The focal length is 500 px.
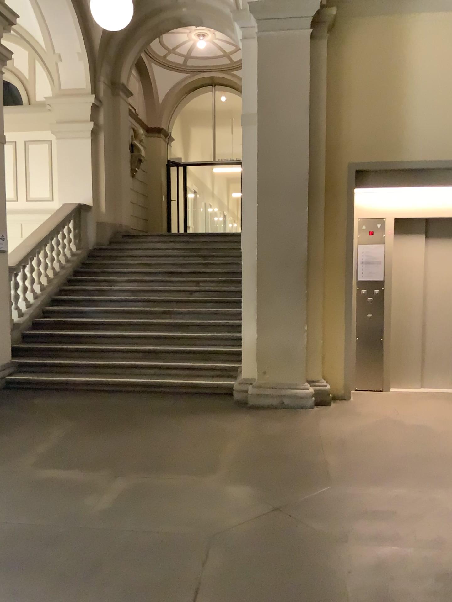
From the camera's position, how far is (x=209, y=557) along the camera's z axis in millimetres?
2662

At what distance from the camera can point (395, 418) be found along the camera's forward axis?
4.93 m

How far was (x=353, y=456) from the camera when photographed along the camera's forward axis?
4.00 metres

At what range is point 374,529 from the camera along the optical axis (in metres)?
2.93

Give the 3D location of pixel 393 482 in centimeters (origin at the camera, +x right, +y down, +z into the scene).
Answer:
(119, 132, 354)

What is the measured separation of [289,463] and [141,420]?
1653 mm

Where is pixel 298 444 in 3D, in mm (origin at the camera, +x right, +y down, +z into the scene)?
(629, 1278, 4270)

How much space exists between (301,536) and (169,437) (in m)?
1.84

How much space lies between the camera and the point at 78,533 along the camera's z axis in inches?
114

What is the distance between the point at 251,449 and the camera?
4.17 m

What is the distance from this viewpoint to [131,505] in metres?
3.22

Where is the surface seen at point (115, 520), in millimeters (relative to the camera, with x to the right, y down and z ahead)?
(-665, 1368, 3045)

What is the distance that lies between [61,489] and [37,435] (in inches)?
45.3

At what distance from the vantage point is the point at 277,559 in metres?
2.64

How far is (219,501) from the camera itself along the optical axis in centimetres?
328
